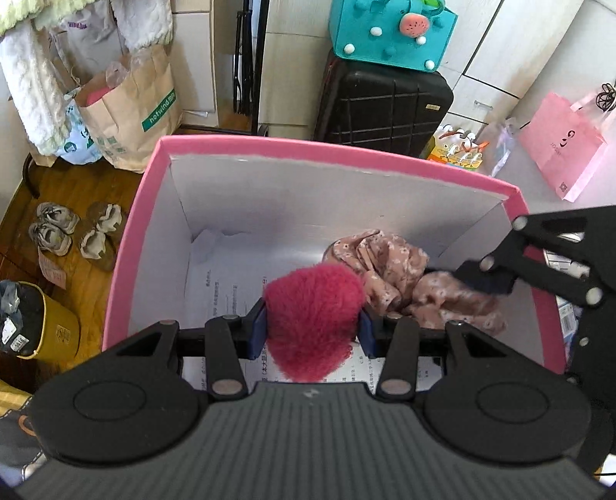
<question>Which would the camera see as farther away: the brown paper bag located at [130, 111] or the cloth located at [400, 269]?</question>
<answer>brown paper bag</answer>
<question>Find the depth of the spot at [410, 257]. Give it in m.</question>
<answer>0.189</answer>
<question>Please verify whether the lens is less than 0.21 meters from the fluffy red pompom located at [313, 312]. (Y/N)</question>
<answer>Y</answer>
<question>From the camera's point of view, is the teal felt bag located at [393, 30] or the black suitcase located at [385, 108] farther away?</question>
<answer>black suitcase</answer>
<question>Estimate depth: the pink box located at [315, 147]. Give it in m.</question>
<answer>0.125</answer>
